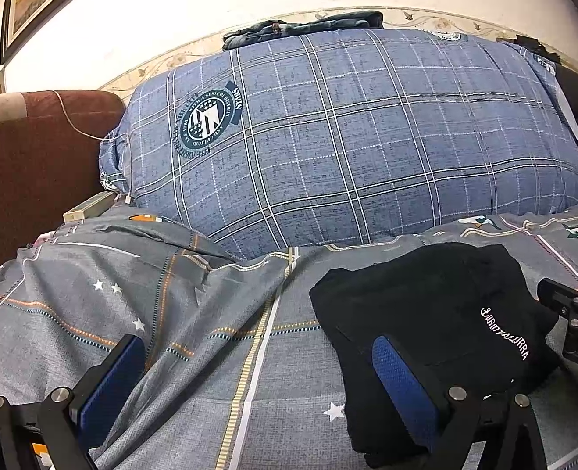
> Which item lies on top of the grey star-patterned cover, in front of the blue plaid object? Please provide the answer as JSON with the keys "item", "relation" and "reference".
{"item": "black fabric", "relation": "on", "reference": "grey star-patterned cover"}
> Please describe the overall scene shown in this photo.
The photo shows a grey cover decorated with white stars and coloured stripes, with a large blue plaid cushion-like object resting at the back. A piece of black fabric lies on the grey cover towards the right. Parts of a gripper with blue pads are visible along the lower and right edges.
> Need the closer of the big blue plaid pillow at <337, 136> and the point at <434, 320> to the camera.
the point at <434, 320>
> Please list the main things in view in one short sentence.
A blue plaid cushion-like object, a grey star-patterned cover, a black piece of fabric, a brown object and gripper parts with blue pads are in view.
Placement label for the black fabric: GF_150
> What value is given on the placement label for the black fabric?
The value is GF_150.
